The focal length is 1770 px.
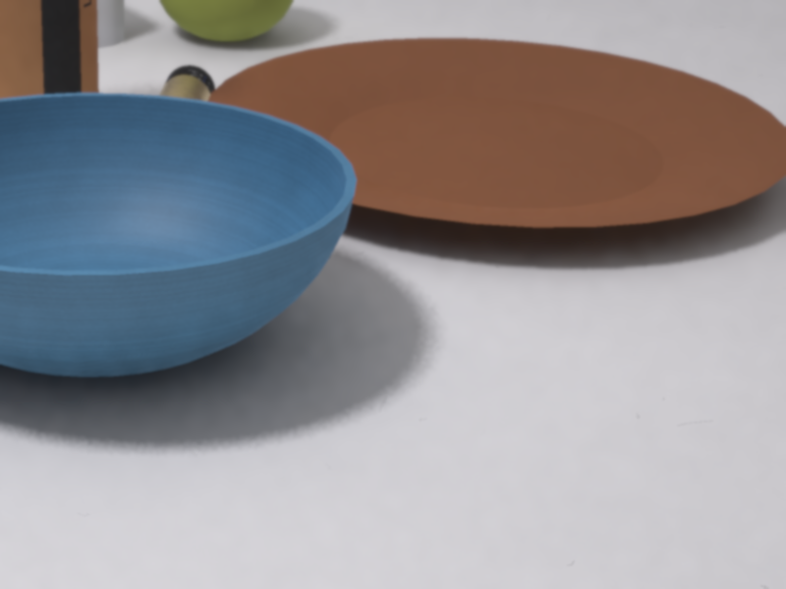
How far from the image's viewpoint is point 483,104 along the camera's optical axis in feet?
2.492

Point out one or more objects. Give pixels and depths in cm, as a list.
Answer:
- plate (521,130): 73.0 cm

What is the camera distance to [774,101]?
0.798 meters

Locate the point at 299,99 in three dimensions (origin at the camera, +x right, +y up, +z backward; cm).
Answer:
(-3.9, 8.1, -73.2)

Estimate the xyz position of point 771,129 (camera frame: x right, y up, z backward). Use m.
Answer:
(0.152, 0.066, -0.709)

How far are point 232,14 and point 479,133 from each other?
0.155 metres

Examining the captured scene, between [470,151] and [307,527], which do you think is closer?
[307,527]

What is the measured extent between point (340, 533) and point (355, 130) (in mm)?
304

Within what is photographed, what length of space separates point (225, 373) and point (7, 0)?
0.646 ft

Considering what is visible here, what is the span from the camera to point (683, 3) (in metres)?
0.955

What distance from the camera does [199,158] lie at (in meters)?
0.592

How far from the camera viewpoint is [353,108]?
2.433 feet

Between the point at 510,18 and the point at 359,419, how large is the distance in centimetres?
45.2

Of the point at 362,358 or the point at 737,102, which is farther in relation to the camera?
the point at 737,102

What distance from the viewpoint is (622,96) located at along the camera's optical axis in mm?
761

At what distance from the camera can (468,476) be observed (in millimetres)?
472

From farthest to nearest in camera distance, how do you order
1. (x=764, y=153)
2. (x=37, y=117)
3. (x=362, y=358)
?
1. (x=764, y=153)
2. (x=37, y=117)
3. (x=362, y=358)

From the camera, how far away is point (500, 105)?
0.759 meters
